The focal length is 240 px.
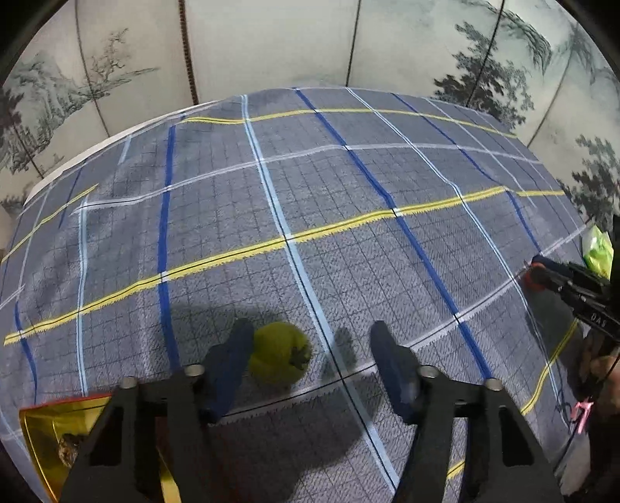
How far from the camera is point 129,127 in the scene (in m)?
0.585

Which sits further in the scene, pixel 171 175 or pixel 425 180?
pixel 425 180

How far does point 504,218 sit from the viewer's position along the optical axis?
0.225 m

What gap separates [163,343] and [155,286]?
0.150 ft

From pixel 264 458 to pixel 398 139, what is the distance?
368mm

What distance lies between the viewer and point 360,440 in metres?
0.115

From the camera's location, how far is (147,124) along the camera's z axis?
0.946 ft

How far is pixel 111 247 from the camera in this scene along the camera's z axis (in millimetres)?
169

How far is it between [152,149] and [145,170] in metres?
0.028

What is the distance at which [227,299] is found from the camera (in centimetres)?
15.7

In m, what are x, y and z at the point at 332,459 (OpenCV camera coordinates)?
(0.013, 0.121, 0.108)

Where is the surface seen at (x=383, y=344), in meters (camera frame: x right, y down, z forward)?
(0.029, 0.033, 0.088)

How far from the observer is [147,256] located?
0.550ft

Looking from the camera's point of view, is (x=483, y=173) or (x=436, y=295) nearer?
(x=436, y=295)

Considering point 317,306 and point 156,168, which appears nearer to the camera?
point 317,306

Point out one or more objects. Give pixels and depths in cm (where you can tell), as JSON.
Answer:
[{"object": "dark fruit", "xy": [69, 449]}, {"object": "gold tin", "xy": [42, 437]}, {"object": "green fruit", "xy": [280, 357], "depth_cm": 11.1}]

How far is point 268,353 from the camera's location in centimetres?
11.1

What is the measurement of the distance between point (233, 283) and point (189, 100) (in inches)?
27.88
